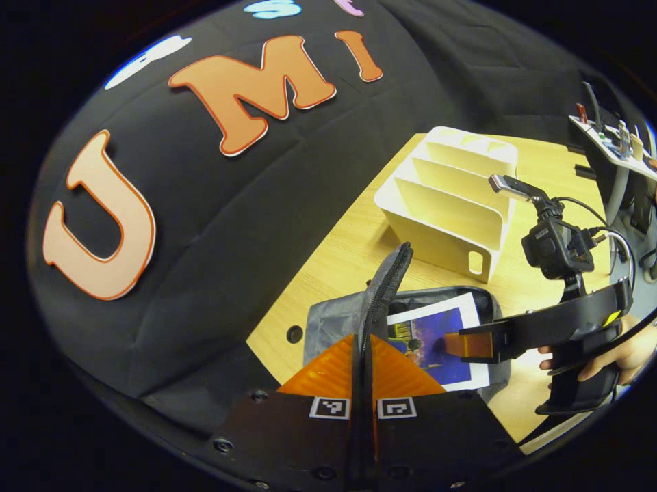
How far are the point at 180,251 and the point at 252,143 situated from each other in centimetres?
29.4

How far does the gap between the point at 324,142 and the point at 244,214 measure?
1.026ft

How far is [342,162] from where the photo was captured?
63.2 cm

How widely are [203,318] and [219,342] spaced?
0.406 ft

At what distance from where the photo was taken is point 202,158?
34.1 centimetres

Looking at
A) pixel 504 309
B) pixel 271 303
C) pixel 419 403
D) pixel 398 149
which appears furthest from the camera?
pixel 398 149

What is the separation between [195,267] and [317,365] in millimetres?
430

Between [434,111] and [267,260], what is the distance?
1.01 meters

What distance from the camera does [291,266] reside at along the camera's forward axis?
2.143 feet

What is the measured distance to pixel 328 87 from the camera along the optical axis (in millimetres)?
452

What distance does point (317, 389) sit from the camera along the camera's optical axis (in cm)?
7.6

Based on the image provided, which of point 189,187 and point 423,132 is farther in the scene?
point 423,132

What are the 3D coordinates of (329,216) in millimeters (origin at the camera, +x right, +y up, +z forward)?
(2, 107, 689)

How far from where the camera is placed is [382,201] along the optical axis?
41.7cm

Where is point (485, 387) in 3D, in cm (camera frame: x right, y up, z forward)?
(22.4, -24.1, 19.4)

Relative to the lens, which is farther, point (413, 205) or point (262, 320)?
point (262, 320)

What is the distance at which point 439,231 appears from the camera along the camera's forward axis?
1.049 feet

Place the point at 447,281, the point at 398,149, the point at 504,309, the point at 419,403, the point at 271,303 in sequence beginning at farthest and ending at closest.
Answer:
the point at 398,149 → the point at 271,303 → the point at 447,281 → the point at 504,309 → the point at 419,403

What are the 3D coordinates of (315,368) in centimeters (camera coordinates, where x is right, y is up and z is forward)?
(-0.9, -7.1, 9.6)

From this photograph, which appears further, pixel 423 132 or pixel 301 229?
pixel 423 132

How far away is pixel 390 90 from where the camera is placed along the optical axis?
61.3 centimetres

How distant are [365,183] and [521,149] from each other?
611 millimetres

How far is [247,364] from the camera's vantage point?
2.063 feet
